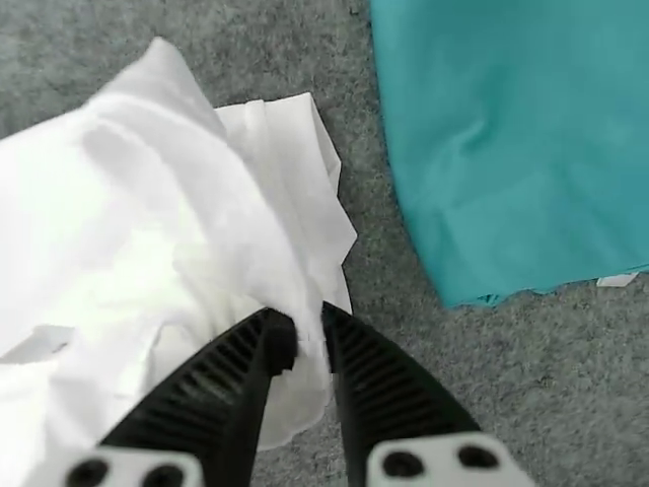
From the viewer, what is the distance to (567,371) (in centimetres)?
22.7

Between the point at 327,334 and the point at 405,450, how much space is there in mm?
46

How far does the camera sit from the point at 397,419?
0.09 metres

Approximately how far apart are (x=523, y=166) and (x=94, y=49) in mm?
172

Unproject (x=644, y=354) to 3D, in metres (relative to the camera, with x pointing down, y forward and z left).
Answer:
(0.059, 0.234, -0.168)

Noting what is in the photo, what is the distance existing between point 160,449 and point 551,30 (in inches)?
8.03

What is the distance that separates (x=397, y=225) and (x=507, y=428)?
0.12 m

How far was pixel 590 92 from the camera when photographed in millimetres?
193

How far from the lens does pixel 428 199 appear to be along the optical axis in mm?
189

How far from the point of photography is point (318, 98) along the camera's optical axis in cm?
19.2

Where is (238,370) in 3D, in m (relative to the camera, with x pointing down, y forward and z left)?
(0.029, 0.101, 0.016)

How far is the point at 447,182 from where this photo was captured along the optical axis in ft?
0.61

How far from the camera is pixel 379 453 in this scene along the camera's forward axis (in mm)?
74

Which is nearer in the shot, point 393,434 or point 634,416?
point 393,434

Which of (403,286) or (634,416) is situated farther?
(634,416)

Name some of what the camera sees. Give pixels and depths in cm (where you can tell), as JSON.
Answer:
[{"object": "white shirt", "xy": [133, 203]}, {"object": "teal shirt", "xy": [507, 133], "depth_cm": 18.6}]

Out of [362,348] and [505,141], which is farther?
[505,141]

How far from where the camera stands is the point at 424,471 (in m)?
0.07
